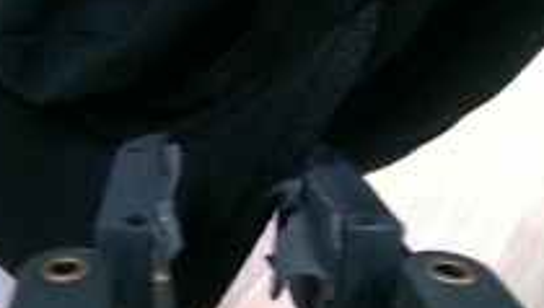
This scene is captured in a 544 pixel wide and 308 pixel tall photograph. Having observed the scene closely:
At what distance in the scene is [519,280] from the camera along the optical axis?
0.303m

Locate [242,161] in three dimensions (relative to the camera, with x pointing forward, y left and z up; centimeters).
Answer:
(9.4, 0.5, -0.1)

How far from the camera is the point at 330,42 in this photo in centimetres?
10.3

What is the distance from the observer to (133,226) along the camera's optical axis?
0.249 feet

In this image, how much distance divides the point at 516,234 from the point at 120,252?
292mm

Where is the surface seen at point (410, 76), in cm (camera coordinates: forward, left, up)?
(12.1, -2.8, 1.6)

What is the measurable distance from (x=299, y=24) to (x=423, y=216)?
236 mm

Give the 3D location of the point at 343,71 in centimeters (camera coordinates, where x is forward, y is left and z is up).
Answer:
(9.4, -1.1, 1.3)

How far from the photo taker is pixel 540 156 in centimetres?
37.3

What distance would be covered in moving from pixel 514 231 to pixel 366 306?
271mm

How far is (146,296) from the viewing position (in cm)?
7.6

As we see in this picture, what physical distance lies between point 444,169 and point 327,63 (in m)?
0.273

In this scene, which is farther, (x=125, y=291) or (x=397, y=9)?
(x=397, y=9)

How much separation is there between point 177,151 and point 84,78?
0.040 m

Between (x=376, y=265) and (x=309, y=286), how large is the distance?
0.012 metres

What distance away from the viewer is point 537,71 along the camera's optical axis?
1.444ft

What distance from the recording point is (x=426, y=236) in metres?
0.310

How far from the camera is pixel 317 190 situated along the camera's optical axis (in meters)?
0.090

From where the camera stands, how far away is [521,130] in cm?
38.7
